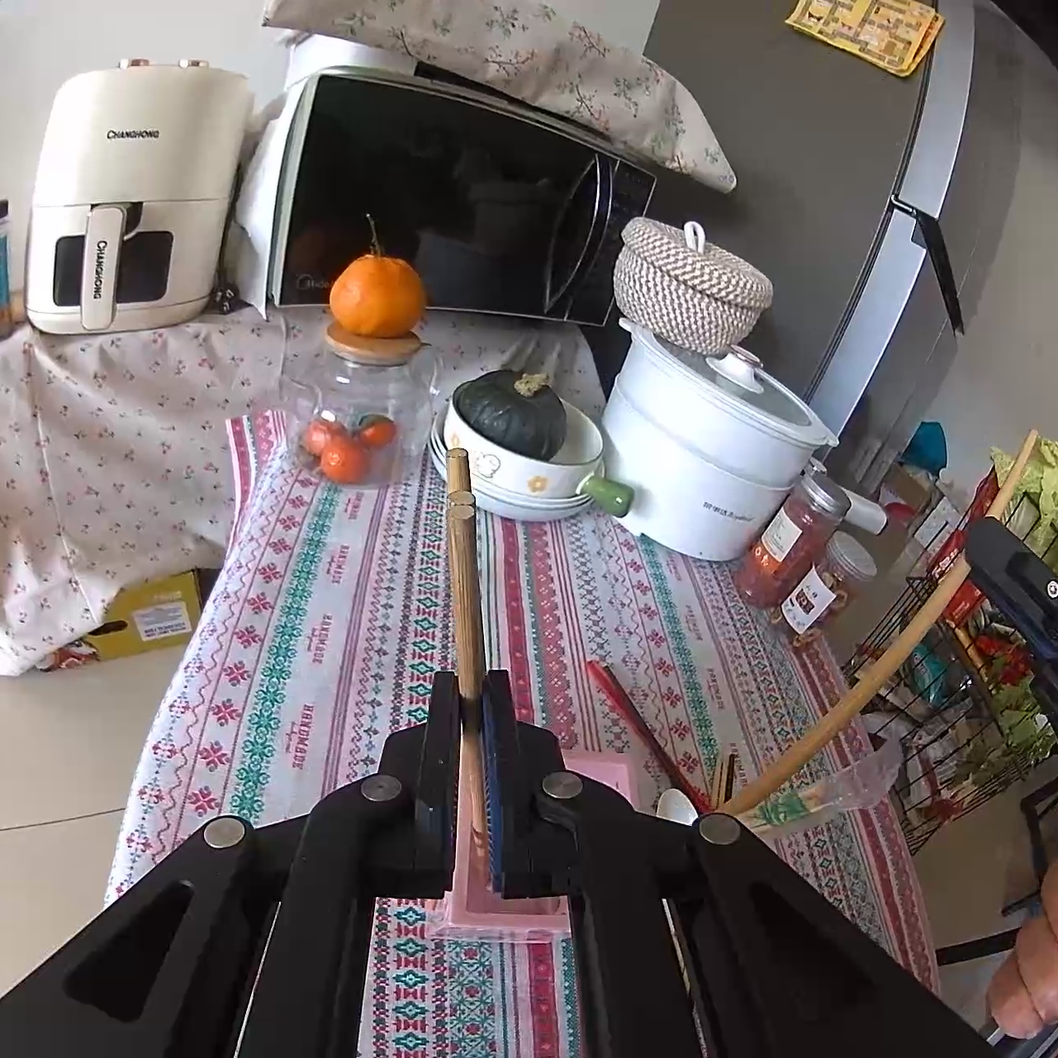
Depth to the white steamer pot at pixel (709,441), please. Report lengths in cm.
~40.8 centimetres.
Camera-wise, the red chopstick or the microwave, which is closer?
The red chopstick.
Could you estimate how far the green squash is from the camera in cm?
~42.4 centimetres.
